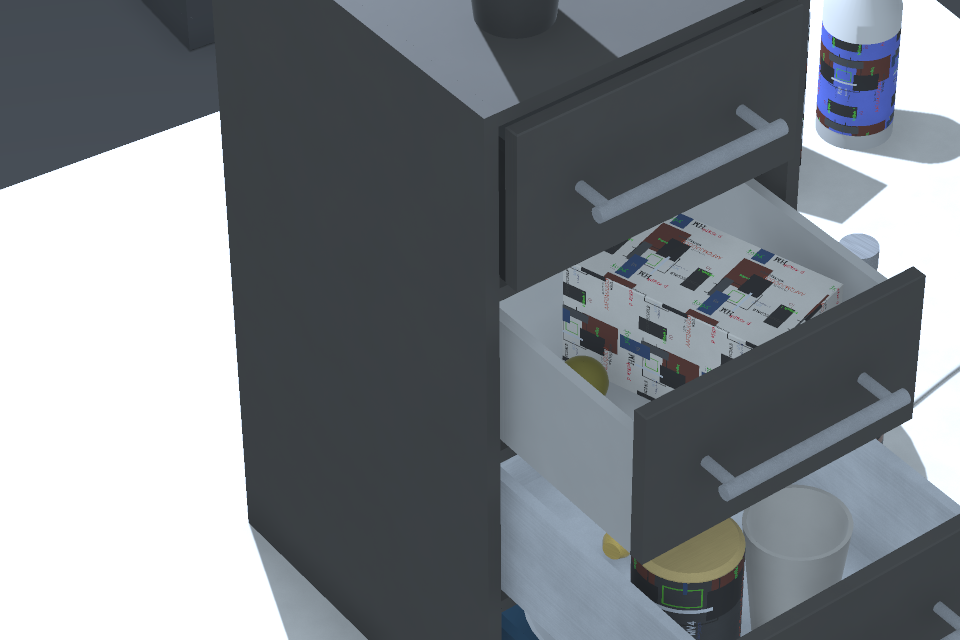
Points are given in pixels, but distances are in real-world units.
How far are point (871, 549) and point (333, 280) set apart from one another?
41.3cm

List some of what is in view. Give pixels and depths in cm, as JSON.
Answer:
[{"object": "cup", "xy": [793, 548], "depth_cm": 231.7}]

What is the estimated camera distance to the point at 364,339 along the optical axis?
7.708 feet

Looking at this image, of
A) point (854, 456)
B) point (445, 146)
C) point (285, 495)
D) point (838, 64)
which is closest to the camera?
point (445, 146)

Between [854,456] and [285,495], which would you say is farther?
[285,495]

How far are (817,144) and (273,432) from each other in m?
0.686

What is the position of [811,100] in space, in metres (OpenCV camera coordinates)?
(0.292, -0.194, 3.053)

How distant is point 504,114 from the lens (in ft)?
6.898

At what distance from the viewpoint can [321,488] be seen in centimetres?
250.6

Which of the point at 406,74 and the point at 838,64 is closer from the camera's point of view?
the point at 406,74

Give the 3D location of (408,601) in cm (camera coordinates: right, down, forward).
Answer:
(-5.1, 20.0, 246.1)

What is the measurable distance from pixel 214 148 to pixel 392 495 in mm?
675

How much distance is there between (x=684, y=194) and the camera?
2233 mm

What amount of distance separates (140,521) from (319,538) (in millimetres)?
173

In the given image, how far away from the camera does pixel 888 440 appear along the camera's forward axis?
2.709 m

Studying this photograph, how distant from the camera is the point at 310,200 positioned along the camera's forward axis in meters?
2.332

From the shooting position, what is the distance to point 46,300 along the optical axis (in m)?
2.850

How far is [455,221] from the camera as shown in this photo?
217.5 centimetres
